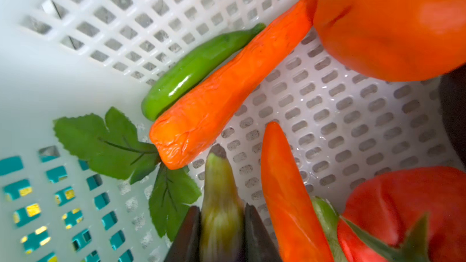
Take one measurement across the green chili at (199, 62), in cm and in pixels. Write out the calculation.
Actual size ≈ 8.6 cm
Endpoints: (142, 110), (240, 30)
Size in the image = √((240 - 142)² + (110 - 30)²) = 127 px
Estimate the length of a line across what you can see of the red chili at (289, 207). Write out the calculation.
Actual size ≈ 2.4 cm
Endpoints: (270, 215), (310, 199)
Size in the image = √((310 - 270)² + (215 - 199)²) = 43 px
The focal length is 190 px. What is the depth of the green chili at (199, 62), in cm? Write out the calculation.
Distance = focal length × actual size / size in the image = 190 × 8.6 / 127 = 12.9 cm
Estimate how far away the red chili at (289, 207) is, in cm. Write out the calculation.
Distance = focal length × actual size / size in the image = 190 × 2.4 / 43 = 10.6 cm
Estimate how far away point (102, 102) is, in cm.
11.9
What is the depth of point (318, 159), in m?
0.13
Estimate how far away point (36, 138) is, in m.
0.09
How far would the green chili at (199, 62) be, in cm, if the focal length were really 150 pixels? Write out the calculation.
Distance = focal length × actual size / size in the image = 150 × 8.6 / 127 = 10.2 cm
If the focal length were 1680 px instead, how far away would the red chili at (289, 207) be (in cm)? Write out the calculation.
Distance = focal length × actual size / size in the image = 1680 × 2.4 / 43 = 93.8 cm
